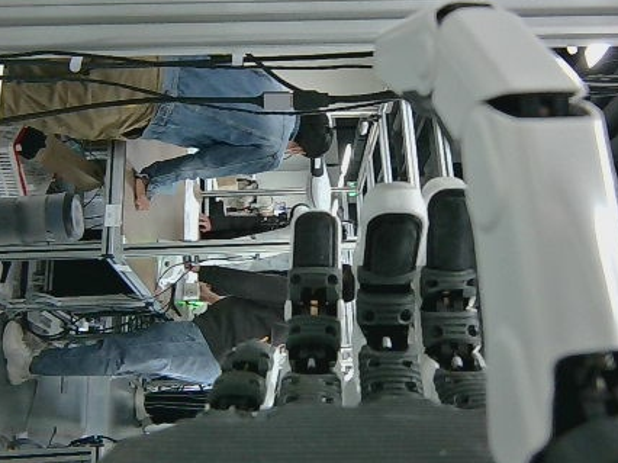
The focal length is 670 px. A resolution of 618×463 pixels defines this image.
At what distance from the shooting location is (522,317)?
14.7 cm

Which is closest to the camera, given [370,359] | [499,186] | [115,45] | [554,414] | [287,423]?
[554,414]

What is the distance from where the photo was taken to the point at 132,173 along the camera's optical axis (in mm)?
2420

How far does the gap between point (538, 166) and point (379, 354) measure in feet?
0.254

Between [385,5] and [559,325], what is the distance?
423 mm

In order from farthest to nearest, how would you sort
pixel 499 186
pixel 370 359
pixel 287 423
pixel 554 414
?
pixel 370 359 → pixel 499 186 → pixel 287 423 → pixel 554 414

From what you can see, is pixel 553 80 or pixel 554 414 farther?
pixel 553 80

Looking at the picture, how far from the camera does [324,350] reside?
223 mm

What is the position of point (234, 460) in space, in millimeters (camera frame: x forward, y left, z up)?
(122, 13, -41)

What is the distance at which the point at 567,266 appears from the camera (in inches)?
6.67

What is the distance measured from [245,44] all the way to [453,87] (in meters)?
0.360

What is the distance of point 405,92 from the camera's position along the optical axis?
0.211 m

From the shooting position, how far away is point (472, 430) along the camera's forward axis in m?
0.133

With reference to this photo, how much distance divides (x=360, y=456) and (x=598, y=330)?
0.234 feet

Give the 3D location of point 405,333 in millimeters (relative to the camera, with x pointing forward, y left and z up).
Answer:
(221, -32, -33)

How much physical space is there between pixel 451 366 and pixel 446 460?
0.087 meters

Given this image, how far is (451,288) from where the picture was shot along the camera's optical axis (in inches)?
9.05

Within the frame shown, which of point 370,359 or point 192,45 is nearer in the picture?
point 370,359

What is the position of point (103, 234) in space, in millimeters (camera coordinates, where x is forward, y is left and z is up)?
(2205, 670, -10)

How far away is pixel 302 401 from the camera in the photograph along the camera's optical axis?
0.201 meters

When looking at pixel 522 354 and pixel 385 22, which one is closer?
pixel 522 354

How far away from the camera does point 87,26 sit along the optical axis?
1.712ft
